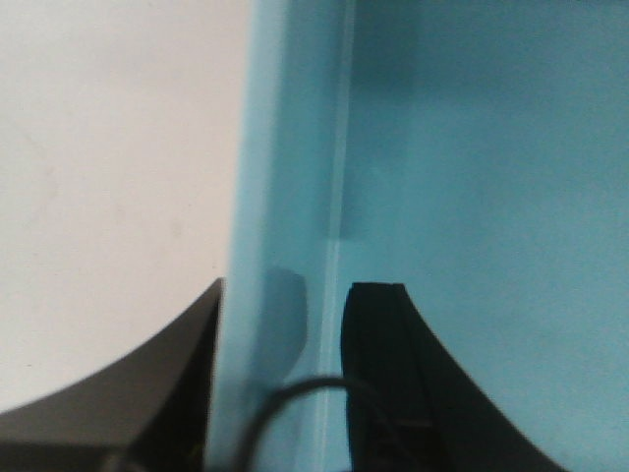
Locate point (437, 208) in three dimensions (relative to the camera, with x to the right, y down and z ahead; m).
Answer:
(0.046, -0.002, 0.164)

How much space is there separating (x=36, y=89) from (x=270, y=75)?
0.097 metres

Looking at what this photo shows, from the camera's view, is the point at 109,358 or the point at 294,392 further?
the point at 109,358

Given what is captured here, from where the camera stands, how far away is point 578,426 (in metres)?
0.170

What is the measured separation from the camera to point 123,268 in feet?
0.653

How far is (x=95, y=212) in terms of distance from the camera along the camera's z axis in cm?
19.9

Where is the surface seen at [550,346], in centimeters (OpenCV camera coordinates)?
(8.0, 4.3, 15.8)

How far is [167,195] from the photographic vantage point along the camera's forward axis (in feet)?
0.654

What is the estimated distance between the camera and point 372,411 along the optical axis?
0.072m

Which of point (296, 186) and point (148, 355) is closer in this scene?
point (148, 355)

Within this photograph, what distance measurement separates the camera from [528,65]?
0.163 meters

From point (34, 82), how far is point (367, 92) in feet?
0.442

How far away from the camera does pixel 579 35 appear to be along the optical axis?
156mm

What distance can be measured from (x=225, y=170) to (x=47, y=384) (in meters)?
0.114

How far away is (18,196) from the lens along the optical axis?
0.200 m

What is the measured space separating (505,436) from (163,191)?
16.3 centimetres

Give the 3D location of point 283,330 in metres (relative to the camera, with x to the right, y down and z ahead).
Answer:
(-0.005, 0.027, 0.115)

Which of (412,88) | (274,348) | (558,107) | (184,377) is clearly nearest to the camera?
(184,377)

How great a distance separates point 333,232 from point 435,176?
0.046m

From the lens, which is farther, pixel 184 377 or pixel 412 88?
pixel 412 88

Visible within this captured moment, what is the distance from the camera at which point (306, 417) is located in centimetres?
18.3

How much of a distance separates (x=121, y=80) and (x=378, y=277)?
0.130 m

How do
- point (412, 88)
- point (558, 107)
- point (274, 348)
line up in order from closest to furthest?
point (274, 348) < point (558, 107) < point (412, 88)
